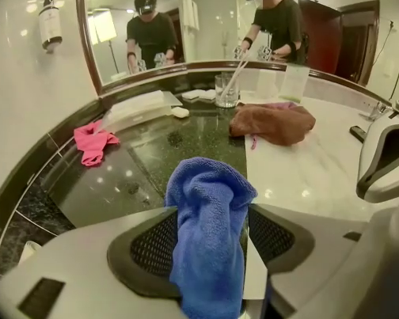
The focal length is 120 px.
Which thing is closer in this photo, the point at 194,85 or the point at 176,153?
the point at 176,153

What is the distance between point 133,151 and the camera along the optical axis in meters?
0.263

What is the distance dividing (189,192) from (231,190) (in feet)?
0.143

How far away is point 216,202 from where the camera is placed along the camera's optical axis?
4.21 inches

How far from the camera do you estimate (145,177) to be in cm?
21.1

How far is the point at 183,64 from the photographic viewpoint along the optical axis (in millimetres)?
433

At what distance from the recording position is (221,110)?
13.77 inches

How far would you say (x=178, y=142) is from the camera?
10.40 inches

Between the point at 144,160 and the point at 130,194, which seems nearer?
the point at 130,194

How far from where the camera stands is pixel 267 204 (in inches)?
5.95

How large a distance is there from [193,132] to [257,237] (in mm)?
251

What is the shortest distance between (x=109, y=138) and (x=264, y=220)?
0.364 metres

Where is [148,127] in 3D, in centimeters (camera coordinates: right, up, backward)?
(-14.6, 8.7, -32.2)

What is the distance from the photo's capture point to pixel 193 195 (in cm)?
10.8

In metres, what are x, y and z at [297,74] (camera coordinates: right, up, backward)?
(0.377, 0.325, -0.305)

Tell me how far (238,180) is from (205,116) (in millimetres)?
259

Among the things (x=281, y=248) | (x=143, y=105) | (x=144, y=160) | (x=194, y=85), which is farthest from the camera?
(x=194, y=85)

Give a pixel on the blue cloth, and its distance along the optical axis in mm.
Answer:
(207, 208), 99 mm
